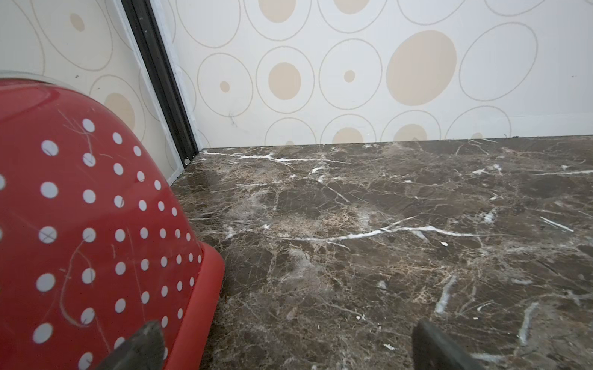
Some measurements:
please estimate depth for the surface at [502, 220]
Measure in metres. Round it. The depth is 0.28 metres.
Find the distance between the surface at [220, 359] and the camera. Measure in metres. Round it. Roughly 0.19 metres from the viewpoint.
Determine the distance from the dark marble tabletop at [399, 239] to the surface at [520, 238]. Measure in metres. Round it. It's about 0.11 metres.
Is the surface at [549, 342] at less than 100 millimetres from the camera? No.
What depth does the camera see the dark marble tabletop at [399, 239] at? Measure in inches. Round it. Roughly 10 inches from the viewpoint.
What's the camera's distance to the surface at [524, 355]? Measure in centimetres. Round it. Looks like 18 centimetres.
